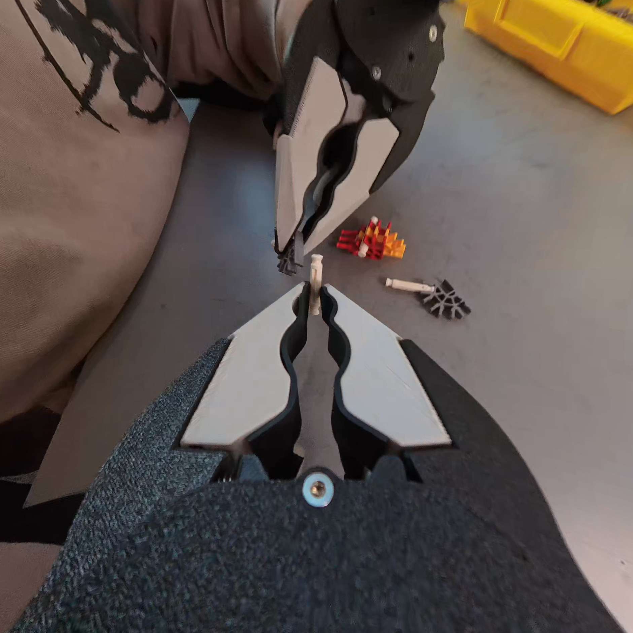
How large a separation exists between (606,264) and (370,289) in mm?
159

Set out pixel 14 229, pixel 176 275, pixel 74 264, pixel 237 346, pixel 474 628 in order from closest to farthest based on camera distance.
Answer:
pixel 474 628 → pixel 237 346 → pixel 14 229 → pixel 74 264 → pixel 176 275

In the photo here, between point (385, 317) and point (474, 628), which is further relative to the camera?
point (385, 317)

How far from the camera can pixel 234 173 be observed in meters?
0.263

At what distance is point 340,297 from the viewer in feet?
0.397

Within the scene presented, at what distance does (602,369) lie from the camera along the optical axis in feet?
0.531

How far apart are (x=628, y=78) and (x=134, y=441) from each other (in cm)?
36.6

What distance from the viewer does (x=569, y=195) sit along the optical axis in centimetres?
20.6

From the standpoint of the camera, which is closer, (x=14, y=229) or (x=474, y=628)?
(x=474, y=628)

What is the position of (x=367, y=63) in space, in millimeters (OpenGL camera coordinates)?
(28, 137, -146)

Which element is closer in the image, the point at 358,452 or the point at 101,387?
the point at 358,452

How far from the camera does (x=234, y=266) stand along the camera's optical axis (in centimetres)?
22.4

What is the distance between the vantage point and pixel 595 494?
0.466 ft

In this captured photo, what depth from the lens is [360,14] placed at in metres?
0.137

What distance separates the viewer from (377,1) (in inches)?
5.45

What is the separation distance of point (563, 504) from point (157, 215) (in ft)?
1.123

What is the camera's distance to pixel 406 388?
0.078 m

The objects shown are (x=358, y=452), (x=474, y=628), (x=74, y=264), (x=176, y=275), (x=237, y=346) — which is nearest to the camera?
(x=474, y=628)

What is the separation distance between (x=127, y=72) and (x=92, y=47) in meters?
0.025

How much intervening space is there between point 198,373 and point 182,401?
10 millimetres

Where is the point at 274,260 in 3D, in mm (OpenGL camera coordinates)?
(-34, 46, -221)

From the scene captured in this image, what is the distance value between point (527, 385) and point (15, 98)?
363mm

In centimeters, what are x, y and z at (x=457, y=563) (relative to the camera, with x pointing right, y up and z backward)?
(2.2, -3.9, -4.3)
